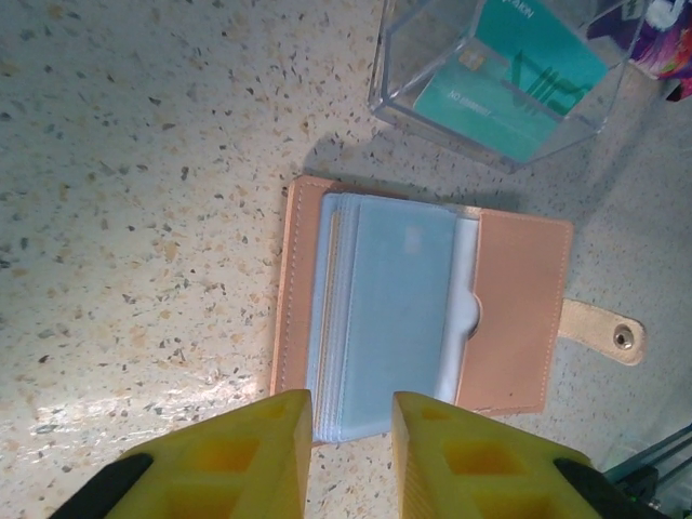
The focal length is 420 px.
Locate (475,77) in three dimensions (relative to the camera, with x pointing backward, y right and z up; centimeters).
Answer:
(-16.8, 5.2, 7.3)

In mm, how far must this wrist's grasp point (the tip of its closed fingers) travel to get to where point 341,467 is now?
107

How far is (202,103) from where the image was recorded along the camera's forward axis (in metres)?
0.131

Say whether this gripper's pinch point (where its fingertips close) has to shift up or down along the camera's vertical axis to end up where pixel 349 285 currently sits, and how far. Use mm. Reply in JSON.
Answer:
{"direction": "up", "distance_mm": 24}

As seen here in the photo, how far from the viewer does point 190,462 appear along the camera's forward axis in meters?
0.066

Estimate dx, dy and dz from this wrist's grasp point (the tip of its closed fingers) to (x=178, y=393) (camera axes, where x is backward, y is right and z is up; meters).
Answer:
(-0.044, -0.056, -0.010)

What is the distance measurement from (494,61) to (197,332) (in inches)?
5.95

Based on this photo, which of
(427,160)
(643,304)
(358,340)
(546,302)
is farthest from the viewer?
(643,304)

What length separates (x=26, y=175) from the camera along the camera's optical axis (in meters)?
0.107

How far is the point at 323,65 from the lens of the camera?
15.5 cm

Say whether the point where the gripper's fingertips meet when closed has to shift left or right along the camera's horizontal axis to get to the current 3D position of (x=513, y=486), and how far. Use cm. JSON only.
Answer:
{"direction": "right", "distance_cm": 2.2}

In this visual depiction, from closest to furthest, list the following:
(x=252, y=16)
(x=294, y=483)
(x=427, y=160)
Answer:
(x=294, y=483) → (x=252, y=16) → (x=427, y=160)

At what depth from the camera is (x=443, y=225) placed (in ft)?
0.595

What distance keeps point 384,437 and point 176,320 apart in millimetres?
115

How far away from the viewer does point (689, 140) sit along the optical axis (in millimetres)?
402

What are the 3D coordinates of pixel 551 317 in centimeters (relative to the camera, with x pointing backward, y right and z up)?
(-22.2, 10.9, -3.1)

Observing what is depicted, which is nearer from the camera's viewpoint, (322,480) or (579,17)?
(322,480)

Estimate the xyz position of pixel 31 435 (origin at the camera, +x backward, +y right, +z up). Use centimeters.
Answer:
(-11.4, -8.6, -4.8)

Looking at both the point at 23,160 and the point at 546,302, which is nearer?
the point at 23,160

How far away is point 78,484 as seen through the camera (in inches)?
4.81

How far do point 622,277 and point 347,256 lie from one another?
296 mm

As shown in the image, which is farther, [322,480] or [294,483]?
[322,480]

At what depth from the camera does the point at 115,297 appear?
123mm

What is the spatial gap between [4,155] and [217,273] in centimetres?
6.4

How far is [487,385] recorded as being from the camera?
213mm

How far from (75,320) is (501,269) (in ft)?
0.585

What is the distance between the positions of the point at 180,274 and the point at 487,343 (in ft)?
0.490
